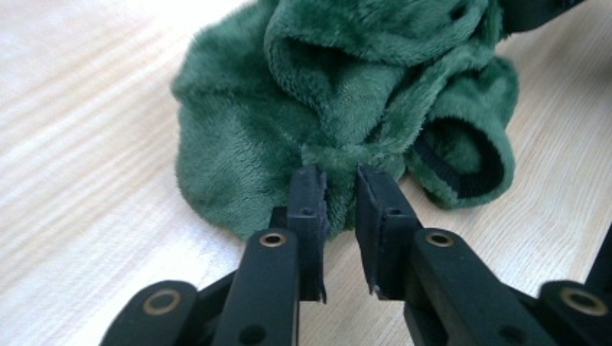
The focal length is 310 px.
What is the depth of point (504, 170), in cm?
13.1
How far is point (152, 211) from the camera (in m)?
0.140
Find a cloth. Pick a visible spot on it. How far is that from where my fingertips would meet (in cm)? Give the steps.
Where the fingertips would meet: pixel (332, 193), depth: about 11.4 cm
Cloth: pixel (337, 84), depth: about 11.9 cm
Forward = object depth - fingertip depth = 11.9 - 11.4 = 0.5 cm
Right of the fingertips: about 0.2 cm
Down from the fingertips: about -4.1 cm
Total distance = sqrt(forward^2 + right^2 + down^2) = sqrt(0.5^2 + 0.2^2 + (-4.1)^2) = 4.1 cm
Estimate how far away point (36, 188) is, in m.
0.138
